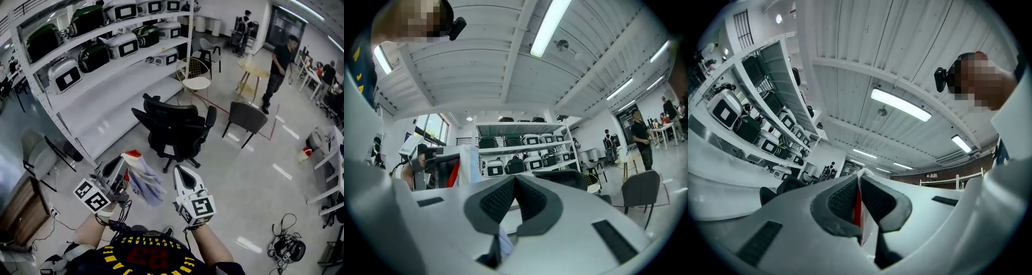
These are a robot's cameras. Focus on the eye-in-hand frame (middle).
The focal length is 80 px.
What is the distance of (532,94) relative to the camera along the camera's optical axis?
218.1cm

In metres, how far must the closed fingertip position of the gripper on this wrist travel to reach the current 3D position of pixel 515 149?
1.25

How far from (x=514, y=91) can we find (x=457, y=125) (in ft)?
23.98

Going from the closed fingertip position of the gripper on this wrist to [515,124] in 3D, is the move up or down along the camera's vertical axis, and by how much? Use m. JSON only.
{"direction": "up", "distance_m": 0.253}

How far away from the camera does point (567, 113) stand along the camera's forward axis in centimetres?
292.4

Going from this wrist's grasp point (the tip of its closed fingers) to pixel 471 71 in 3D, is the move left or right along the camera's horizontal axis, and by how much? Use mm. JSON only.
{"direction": "left", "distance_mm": 908}

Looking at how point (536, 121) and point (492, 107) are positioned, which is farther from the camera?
point (492, 107)

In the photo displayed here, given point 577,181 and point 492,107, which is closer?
point 577,181

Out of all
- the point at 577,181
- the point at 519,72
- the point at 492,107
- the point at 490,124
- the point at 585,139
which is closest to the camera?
the point at 577,181

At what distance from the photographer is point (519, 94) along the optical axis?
7.031 ft

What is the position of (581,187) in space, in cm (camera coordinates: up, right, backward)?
(-26.3, 33.3, -30.5)

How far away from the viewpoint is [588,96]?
7.477 ft

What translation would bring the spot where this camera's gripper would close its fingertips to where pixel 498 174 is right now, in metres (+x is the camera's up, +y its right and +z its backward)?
(-0.563, -0.273, -1.081)

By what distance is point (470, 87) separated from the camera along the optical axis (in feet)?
5.39

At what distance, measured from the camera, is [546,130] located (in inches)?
80.25

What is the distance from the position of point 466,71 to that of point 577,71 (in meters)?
2.54

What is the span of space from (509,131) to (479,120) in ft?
19.29

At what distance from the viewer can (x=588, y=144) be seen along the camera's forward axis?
13.308 ft

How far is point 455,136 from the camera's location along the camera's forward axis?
681.7 cm

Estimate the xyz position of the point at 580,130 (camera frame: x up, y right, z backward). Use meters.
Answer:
(0.321, 4.211, -4.550)

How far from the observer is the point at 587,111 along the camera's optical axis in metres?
3.28

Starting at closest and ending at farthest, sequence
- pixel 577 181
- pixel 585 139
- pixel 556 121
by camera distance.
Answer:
pixel 577 181, pixel 556 121, pixel 585 139

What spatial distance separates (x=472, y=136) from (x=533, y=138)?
107.3cm

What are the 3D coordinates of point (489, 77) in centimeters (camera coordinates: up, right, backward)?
(127.9, -59.8, -153.6)

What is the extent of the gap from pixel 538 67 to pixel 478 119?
20.746ft

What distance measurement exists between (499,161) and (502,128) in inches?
24.95
